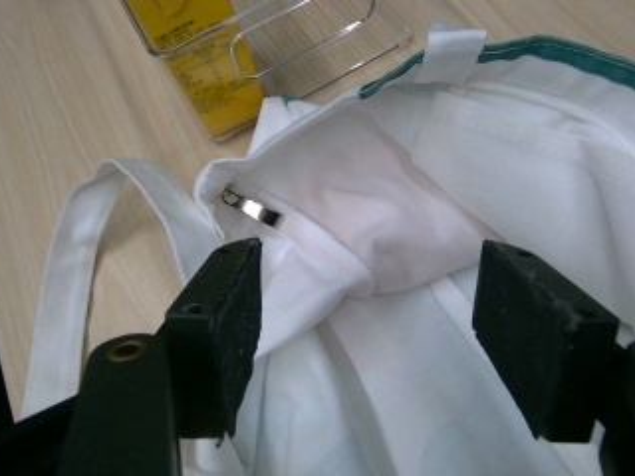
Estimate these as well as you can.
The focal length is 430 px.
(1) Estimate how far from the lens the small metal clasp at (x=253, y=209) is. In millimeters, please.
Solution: The depth is 220 millimeters.
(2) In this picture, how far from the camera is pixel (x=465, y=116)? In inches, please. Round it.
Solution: I'd say 8 inches.
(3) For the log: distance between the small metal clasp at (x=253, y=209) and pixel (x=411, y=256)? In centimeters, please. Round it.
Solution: That's roughly 8 centimeters.
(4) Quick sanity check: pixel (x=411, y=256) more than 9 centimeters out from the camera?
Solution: Yep
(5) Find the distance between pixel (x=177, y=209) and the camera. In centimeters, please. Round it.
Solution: Its depth is about 19 centimeters.
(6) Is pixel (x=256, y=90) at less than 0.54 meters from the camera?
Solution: Yep
